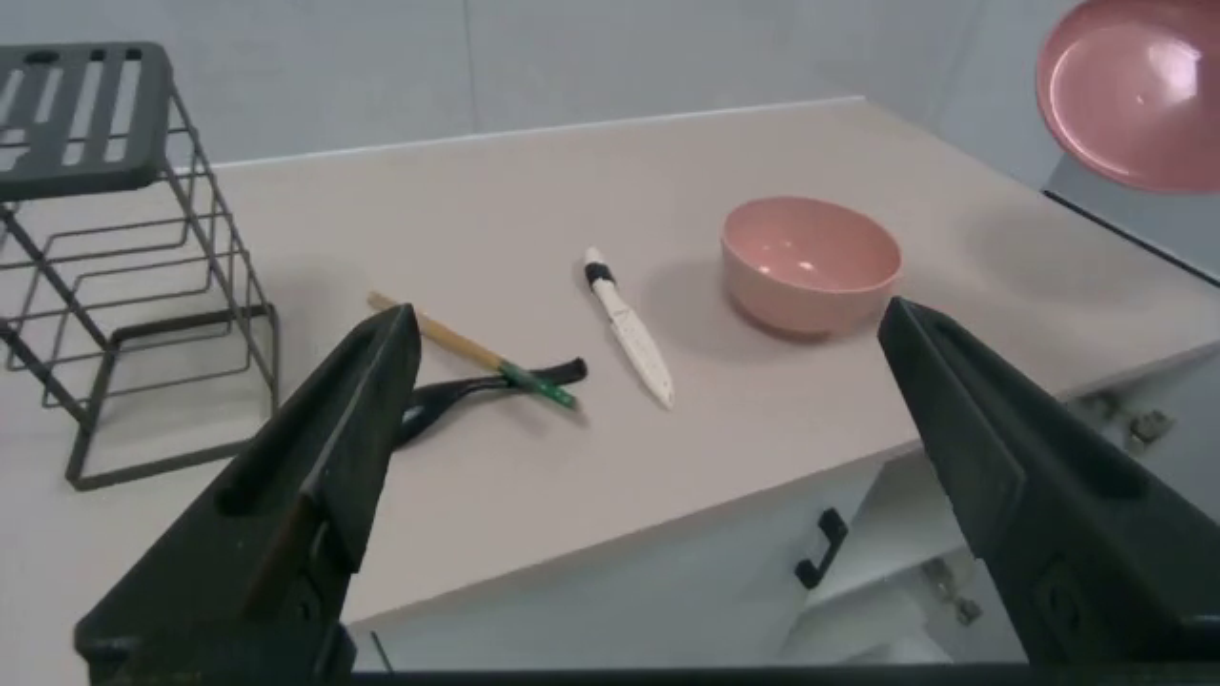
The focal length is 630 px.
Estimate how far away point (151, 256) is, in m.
0.573
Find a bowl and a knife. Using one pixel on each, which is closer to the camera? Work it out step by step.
Bowl: at (807, 262), depth ≈ 58.1 cm
Knife: at (639, 359), depth ≈ 49.4 cm
Compare the depths: 49.4 < 58.1
Answer: knife
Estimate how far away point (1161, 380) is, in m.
0.645
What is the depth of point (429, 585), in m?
0.349
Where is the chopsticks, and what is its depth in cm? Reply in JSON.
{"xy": [458, 343], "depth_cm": 48.3}
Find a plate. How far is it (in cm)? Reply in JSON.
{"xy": [1135, 86], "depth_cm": 48.3}
